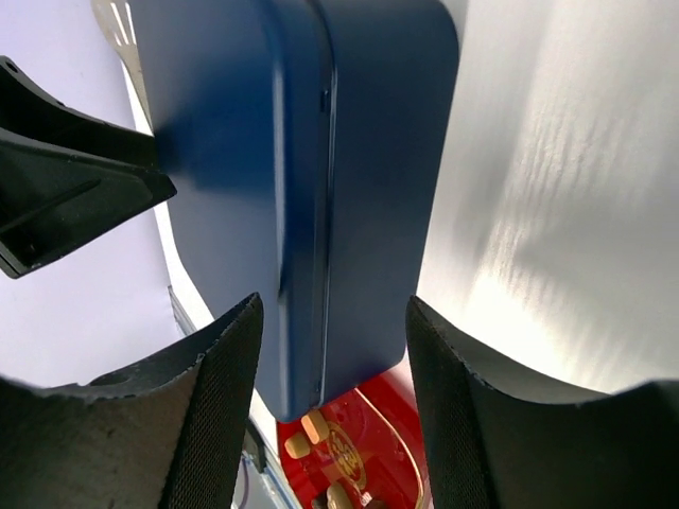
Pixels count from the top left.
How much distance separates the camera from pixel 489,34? 12.9 centimetres
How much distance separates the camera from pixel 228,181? 16.1 centimetres
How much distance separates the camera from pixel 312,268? 14.2 centimetres
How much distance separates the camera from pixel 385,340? 19.5 centimetres
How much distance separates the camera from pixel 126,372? 8.0 centimetres
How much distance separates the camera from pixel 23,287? 67.4 centimetres
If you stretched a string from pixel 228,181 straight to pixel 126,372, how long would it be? 9.6 centimetres
